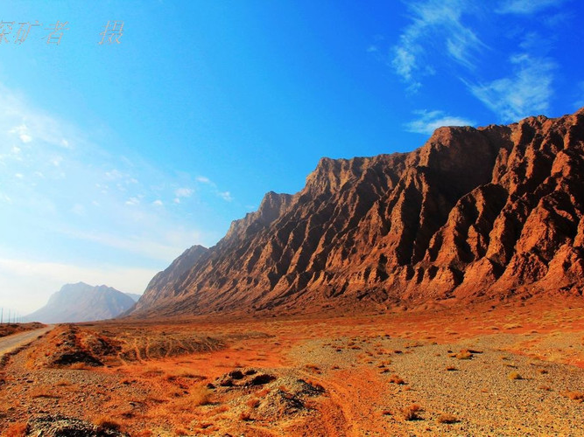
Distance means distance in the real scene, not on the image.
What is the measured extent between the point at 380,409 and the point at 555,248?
77553mm

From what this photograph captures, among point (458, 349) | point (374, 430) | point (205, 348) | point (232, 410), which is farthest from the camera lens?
point (205, 348)

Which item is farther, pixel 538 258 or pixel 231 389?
pixel 538 258

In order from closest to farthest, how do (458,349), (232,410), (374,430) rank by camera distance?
(374,430), (232,410), (458,349)

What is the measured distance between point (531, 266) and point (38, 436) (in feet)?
278

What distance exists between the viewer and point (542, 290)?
6478 centimetres

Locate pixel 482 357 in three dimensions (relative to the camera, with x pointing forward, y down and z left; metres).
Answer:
(26.81, 10.80, -14.77)

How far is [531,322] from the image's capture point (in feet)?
155

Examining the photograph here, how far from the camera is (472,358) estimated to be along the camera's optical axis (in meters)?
26.7

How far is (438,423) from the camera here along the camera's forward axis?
44.7 ft

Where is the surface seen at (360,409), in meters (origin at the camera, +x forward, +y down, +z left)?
(16.41, 8.94, -3.21)

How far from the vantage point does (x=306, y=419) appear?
15210 millimetres

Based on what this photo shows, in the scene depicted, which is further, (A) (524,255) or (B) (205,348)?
(A) (524,255)

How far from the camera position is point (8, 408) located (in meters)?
16.1

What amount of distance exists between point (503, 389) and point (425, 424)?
22.6ft

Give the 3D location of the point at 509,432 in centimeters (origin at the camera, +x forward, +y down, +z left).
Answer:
(1236, 765, -777)

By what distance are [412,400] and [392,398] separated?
1053mm

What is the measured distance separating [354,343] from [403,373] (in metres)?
17.6

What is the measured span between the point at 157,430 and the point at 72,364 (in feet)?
65.3

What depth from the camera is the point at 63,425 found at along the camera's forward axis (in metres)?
11.4

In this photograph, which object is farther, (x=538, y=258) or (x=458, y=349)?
(x=538, y=258)

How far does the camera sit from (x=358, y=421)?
1482 cm

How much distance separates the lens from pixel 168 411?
17.1m
